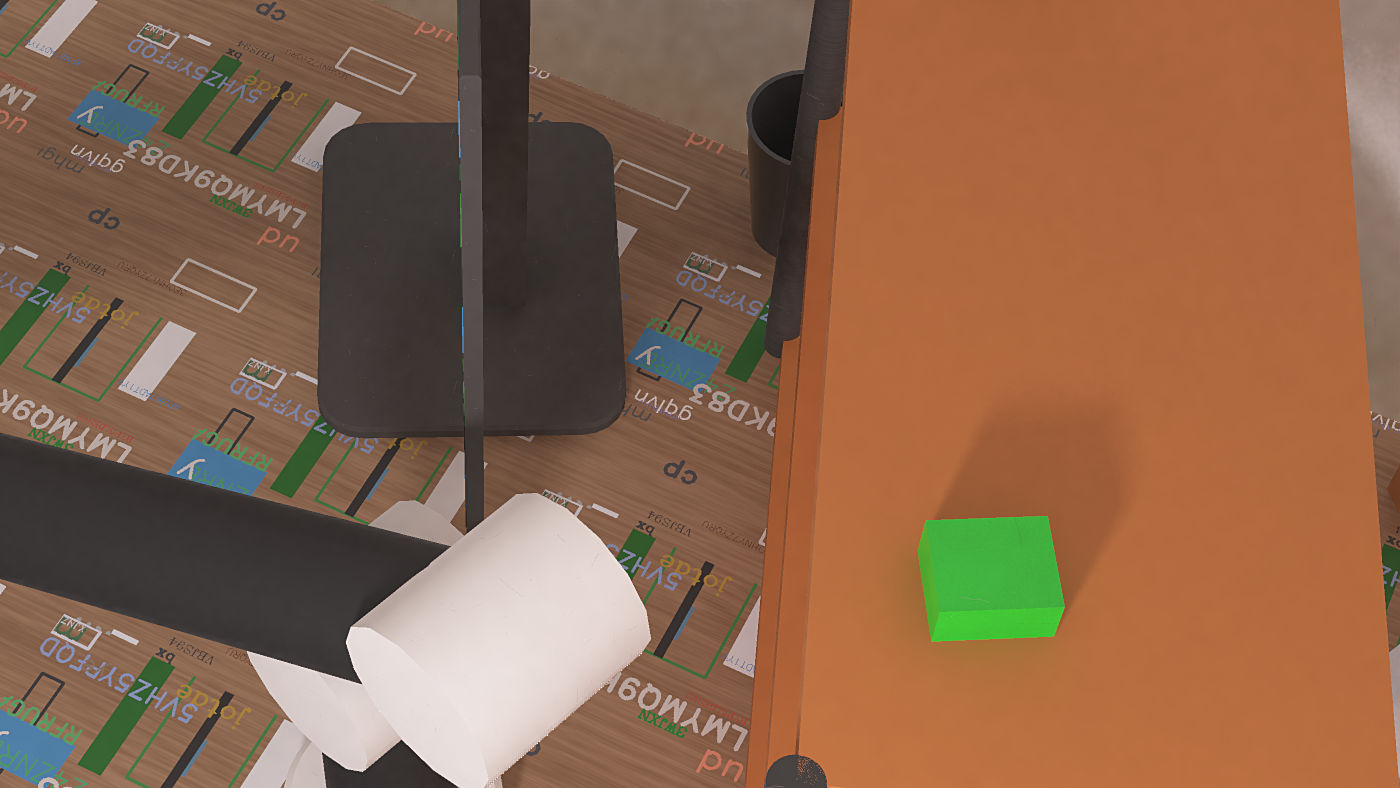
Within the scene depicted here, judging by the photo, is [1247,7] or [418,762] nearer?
[1247,7]

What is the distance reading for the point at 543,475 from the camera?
1.39 m

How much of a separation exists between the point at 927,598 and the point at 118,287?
694mm

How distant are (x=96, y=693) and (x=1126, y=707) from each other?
617 mm

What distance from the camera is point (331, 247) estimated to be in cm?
145.6

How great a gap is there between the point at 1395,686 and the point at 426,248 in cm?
58.6

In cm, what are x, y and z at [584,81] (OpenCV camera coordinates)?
(-7.7, -20.8, 170.1)

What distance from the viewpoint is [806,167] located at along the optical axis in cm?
130.6

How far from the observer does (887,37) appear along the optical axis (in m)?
1.05

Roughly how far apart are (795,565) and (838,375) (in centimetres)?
19.2

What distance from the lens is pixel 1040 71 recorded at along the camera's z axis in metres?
1.05

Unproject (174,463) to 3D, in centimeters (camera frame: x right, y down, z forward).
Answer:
(-28.4, 3.8, 137.9)

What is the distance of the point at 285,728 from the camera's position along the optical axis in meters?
1.29

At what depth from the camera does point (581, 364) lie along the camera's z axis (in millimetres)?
1421

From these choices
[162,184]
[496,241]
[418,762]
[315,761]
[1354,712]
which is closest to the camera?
[1354,712]

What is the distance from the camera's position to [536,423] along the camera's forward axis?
1397 mm

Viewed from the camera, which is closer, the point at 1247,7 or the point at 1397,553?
the point at 1247,7
